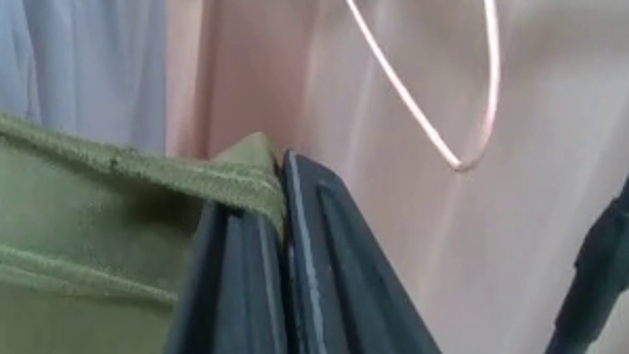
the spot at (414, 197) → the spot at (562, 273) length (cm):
15
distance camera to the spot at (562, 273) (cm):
67
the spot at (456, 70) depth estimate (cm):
62
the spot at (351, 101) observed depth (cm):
66
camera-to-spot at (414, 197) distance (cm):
69
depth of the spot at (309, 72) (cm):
66
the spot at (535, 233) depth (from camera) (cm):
66
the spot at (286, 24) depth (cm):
65
